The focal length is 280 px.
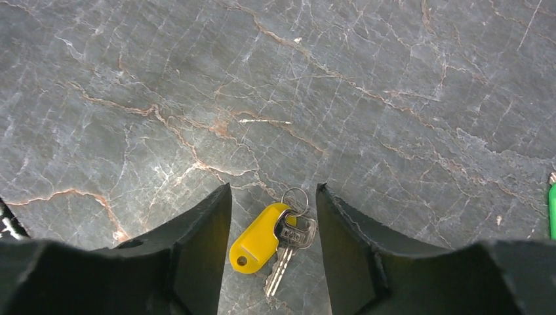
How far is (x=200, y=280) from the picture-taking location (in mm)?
93

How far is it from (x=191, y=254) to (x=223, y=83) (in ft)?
0.420

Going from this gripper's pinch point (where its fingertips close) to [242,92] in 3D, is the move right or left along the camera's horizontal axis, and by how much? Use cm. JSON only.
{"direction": "left", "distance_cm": 2.0}

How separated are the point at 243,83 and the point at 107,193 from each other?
4.41 inches

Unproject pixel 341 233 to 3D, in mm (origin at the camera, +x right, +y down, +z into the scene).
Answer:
(22, 26, 97)

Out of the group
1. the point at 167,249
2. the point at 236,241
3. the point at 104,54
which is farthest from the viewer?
the point at 104,54

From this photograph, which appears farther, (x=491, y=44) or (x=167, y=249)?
(x=491, y=44)

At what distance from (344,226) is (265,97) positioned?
11.3 centimetres

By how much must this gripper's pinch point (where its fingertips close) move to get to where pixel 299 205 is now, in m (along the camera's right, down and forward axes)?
(0.016, 0.012, 0.025)

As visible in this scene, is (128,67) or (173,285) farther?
(128,67)

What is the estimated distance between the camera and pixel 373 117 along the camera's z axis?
0.590 feet

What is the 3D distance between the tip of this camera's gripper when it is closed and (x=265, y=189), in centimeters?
2.8

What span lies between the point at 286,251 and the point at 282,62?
0.120 meters

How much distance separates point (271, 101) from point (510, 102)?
5.98 inches

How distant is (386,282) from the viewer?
0.059 metres

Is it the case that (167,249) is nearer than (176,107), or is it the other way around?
(167,249)

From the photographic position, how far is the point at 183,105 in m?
0.184

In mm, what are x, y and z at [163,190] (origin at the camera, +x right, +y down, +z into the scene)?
(-71, 20, 178)

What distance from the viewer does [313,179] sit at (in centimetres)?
17.6

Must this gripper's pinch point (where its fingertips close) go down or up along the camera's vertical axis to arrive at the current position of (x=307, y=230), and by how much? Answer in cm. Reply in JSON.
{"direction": "down", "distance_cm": 2.7}

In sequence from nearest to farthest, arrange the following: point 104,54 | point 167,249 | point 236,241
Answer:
point 167,249 → point 236,241 → point 104,54

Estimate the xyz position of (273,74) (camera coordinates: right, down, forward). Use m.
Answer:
(-0.002, -0.055, 0.185)

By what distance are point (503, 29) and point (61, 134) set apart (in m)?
0.298

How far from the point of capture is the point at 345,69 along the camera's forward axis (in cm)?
18.4

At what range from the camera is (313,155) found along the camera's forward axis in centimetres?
17.8

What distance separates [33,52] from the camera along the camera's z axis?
19.1cm

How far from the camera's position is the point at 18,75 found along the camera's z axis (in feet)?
0.622
